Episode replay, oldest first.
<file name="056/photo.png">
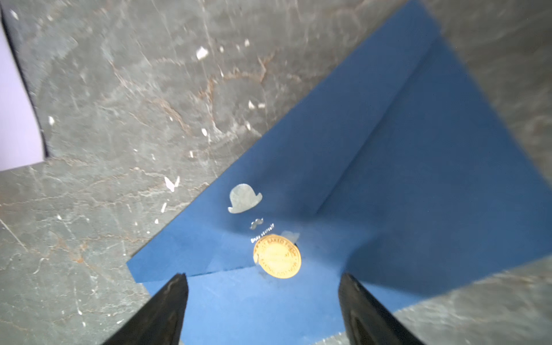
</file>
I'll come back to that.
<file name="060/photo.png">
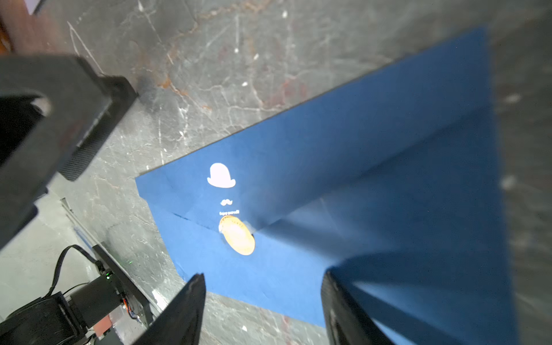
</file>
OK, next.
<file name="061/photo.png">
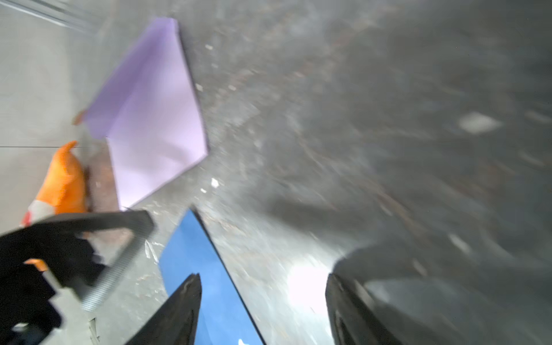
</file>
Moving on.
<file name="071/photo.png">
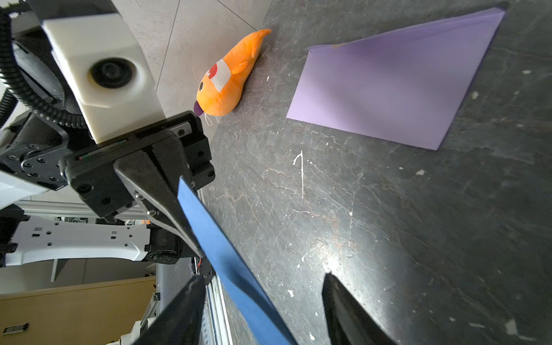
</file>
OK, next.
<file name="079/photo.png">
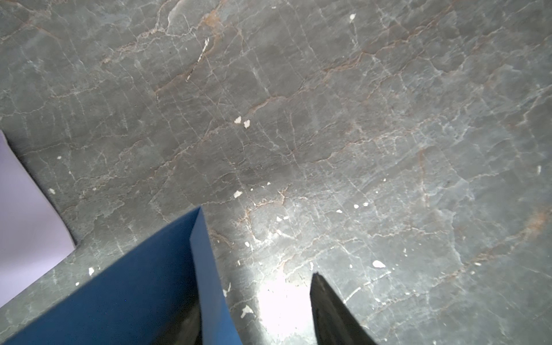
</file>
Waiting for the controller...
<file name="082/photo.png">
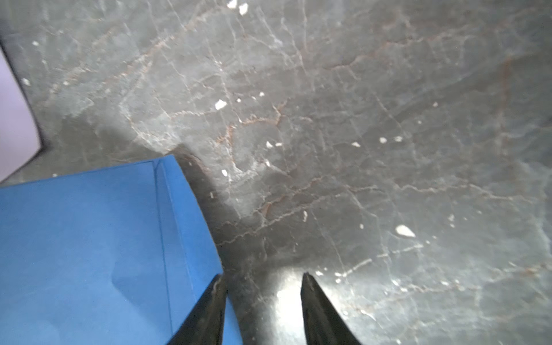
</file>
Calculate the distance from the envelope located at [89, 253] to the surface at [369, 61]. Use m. approximately 0.170 metres
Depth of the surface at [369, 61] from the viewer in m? approximately 0.100 metres
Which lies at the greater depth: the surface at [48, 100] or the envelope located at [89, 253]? the surface at [48, 100]
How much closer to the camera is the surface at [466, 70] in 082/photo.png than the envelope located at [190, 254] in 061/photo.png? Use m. 0.082 metres
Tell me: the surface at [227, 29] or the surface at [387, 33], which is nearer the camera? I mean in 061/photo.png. the surface at [387, 33]
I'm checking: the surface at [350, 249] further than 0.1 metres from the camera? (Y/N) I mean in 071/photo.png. Y
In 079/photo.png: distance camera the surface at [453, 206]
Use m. approximately 0.147 metres
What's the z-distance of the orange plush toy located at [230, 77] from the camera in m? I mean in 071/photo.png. approximately 0.442 metres
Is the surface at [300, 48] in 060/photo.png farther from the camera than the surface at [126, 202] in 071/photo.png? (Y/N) N
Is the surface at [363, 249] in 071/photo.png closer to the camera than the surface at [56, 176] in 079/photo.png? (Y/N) N
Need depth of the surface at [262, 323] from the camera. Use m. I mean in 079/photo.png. approximately 0.156 metres
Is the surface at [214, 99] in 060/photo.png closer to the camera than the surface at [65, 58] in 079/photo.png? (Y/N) Y
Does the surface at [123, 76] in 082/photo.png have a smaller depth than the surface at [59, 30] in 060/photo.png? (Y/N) Y
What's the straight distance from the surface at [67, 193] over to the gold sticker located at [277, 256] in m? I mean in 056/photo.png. approximately 0.177 metres
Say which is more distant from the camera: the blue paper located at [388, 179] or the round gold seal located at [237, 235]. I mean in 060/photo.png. the round gold seal
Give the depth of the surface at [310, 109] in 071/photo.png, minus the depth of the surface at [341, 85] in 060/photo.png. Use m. 0.234 metres
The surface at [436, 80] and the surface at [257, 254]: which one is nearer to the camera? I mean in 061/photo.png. the surface at [436, 80]
